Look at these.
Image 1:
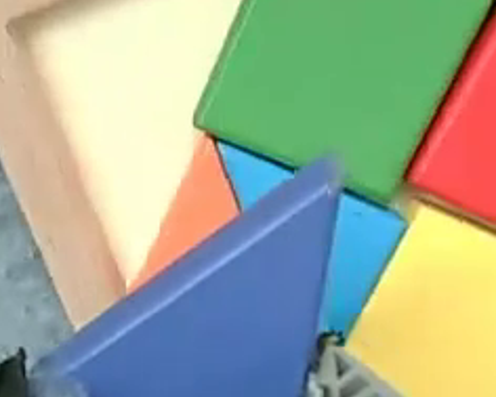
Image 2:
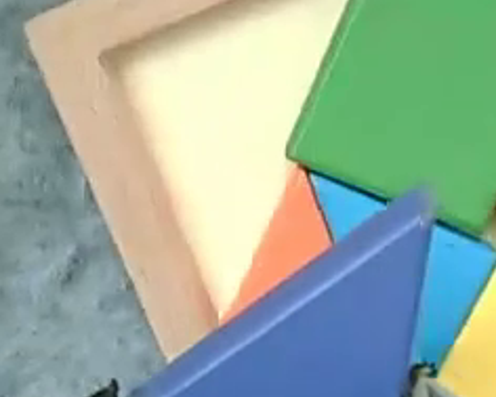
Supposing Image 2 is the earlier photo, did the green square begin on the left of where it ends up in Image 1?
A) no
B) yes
A) no
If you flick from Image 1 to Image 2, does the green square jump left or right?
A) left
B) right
B) right
